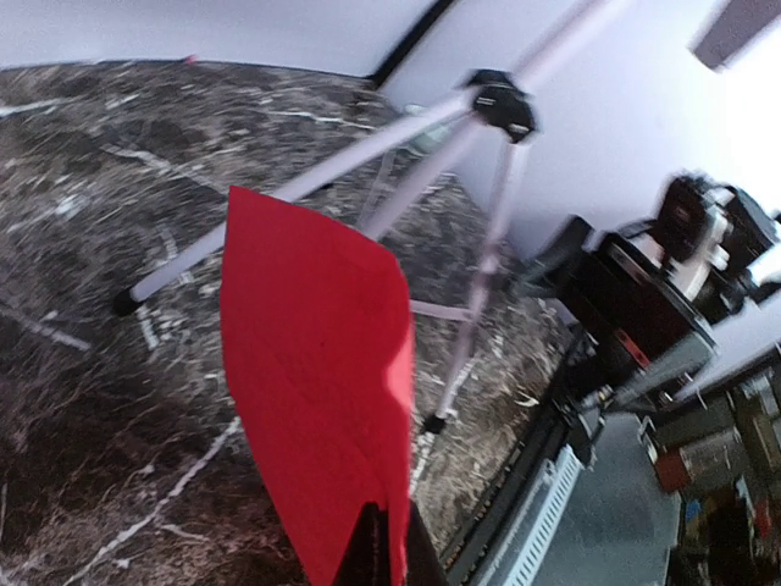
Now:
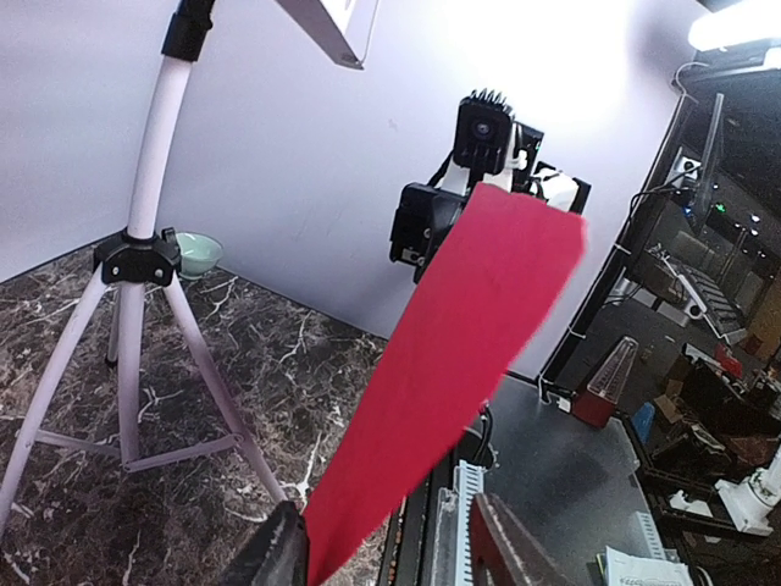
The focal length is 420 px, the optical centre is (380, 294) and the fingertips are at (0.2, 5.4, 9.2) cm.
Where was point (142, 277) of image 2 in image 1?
[495, 122]
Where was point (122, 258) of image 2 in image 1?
[499, 95]
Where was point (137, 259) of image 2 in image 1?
[509, 104]
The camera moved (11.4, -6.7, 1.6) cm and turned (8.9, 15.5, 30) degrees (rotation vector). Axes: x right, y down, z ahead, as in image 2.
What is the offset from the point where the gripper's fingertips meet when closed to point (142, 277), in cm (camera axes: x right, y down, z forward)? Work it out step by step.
In image 1: (495, 122)
Lens distortion: too large to triangulate
Depth by eye ≈ 25.5 cm
Right of the camera ≈ -16.3 cm
Down from the camera ≈ -1.2 cm
Offset = (right, down, depth) - fingertips = (-16.3, -1.2, 25.5) - (0.2, 5.4, 9.2) = (-16.5, -6.6, 16.3) cm
If I closed now, would that point be between the fingertips? no
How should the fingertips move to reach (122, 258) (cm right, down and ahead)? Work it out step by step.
In image 1: (499, 95)
Lens distortion: too large to triangulate
Depth by eye ≈ 23.8 cm
Right of the camera ≈ -16.8 cm
Down from the camera ≈ -2.4 cm
Offset = (right, down, depth) - fingertips = (-16.8, -2.4, 23.8) - (0.2, 5.4, 9.2) = (-17.0, -7.8, 14.6) cm
If I closed now, would that point be between the fingertips? no
